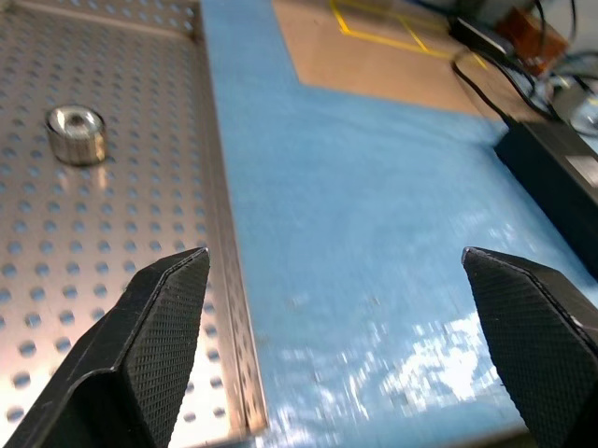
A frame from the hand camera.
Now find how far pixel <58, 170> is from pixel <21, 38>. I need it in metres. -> I'd say 0.157 metres.
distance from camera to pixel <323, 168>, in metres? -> Around 0.326 metres.
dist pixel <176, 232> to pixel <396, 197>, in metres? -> Roughly 0.200 metres in a straight line.
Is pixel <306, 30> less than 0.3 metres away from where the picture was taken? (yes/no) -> no
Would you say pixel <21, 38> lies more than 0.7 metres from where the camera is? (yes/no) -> no
